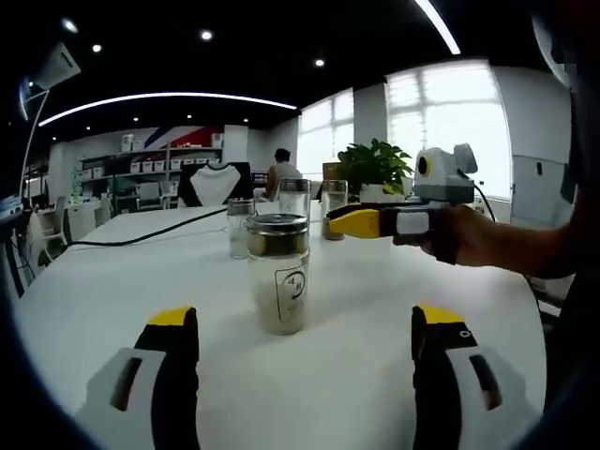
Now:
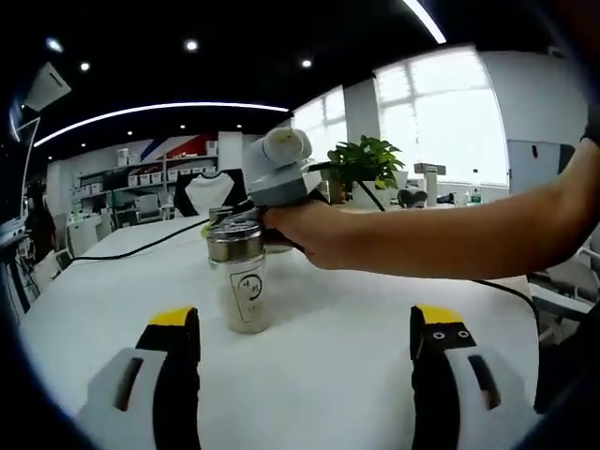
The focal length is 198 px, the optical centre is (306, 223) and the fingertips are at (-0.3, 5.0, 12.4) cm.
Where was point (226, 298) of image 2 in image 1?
[264, 296]
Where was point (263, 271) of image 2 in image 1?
[307, 268]
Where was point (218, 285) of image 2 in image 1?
[256, 281]
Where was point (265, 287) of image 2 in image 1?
[306, 285]
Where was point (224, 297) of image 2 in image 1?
[261, 295]
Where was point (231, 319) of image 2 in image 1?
[266, 318]
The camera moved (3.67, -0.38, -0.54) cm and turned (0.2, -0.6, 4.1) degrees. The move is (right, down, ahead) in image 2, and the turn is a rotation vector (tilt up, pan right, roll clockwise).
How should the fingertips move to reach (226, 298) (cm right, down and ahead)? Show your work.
In image 1: (264, 296)
Lens distortion: too large to triangulate
Depth ≈ 13.4 cm
Right of the camera ≈ -6.1 cm
Down from the camera ≈ 5.7 cm
From the fingertips = (right, down, depth) - fingertips = (-6.1, 5.7, 13.4) - (-0.3, 5.0, 12.4) = (-5.8, 0.7, 1.0) cm
Is that point where the fingertips would close? no
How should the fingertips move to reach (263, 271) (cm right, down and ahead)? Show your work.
In image 1: (307, 268)
Lens distortion: small
Corrected for the turn = (307, 268) rotated by (-0.2, 0.6, -4.1) degrees = (312, 268)
Disparity in x = 312 - 263 = 49 px
Pixels from centre = 312 - 306 = 6 px
Depth = (focal length · move right - pixels from centre · move ahead) / disparity = (198 · 3.67 - 6 · (-0.54)) / 49 = (726.66 - (-3.24)) / 49 = 729.9 / 49 = 14.9 cm
Right of the camera = (x - centre x) · depth / focal length = (263 - 306) · 14.9 / 198 = -3.2 cm
Down from the camera = (y - centre y) · depth / focal length = (271 - 223) · 14.9 / 198 = 3.6 cm
From the fingertips = (right, down, depth) - fingertips = (-3.2, 3.6, 14.9) - (-0.3, 5.0, 12.4) = (-2.9, -1.4, 2.5) cm
Is that point where the fingertips would close? no
